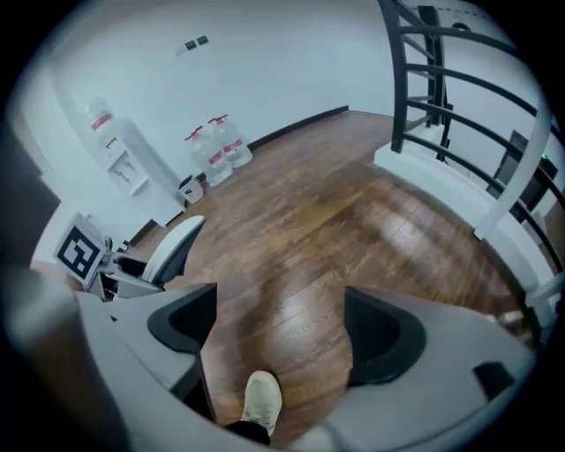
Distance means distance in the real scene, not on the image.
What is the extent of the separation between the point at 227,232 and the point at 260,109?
1558mm

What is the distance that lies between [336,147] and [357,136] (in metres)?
0.363

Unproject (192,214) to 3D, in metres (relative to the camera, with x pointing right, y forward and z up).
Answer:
(-0.801, 1.069, 0.077)

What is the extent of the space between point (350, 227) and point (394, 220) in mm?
214

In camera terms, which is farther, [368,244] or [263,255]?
[263,255]

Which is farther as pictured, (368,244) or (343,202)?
(343,202)

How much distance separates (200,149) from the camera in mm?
1054

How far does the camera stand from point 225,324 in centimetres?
43.5

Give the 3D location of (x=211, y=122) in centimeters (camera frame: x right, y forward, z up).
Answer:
(-69.4, 103.6, 99.6)

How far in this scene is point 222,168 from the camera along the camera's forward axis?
125.7cm

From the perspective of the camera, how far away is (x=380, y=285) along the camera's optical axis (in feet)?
1.211

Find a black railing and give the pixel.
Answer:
[442,70]

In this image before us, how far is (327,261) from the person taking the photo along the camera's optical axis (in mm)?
488

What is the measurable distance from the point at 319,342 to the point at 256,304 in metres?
0.260

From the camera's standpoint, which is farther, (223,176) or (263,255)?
(223,176)

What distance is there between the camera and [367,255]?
1.479ft

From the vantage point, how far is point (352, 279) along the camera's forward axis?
418mm

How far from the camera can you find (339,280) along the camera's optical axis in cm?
43.0
